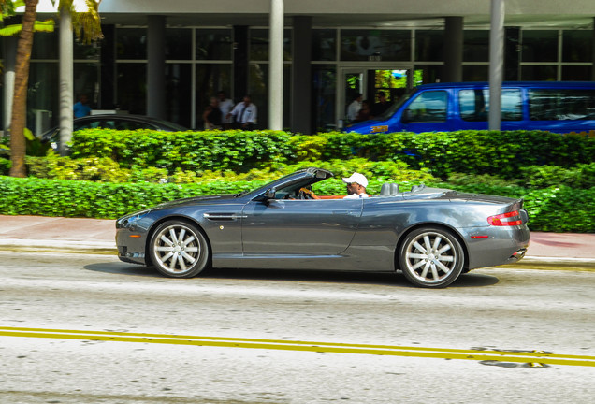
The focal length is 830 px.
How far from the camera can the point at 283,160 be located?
15.6 meters

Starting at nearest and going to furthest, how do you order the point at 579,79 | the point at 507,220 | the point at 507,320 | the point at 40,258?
the point at 507,320 → the point at 507,220 → the point at 40,258 → the point at 579,79

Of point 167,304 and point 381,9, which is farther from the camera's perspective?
point 381,9

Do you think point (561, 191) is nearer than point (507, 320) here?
No

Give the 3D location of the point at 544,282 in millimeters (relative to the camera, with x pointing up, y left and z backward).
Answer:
(-954, -2906, -9742)

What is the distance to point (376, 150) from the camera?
1537 cm

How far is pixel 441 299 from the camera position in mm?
8422

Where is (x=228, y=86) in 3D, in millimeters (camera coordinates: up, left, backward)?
(3823, 2275, -27344)

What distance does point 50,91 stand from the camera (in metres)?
27.7

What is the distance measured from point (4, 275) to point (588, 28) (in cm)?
2172

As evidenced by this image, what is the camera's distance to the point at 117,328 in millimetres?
6988

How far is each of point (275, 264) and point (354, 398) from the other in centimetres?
405

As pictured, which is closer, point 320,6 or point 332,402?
point 332,402

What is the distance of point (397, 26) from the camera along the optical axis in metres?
26.1

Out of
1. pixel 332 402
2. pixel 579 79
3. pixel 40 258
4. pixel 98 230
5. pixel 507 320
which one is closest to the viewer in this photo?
pixel 332 402

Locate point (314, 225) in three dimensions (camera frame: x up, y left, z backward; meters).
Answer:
(-0.26, -0.19, -9.02)

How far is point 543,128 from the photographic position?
56.6 ft

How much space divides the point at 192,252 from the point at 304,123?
48.6 ft

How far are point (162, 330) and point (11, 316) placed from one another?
1.51m

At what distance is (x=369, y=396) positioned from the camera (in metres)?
5.28

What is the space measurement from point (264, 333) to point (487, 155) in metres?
9.23

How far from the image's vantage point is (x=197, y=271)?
30.8ft

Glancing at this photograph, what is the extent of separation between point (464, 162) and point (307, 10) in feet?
29.3
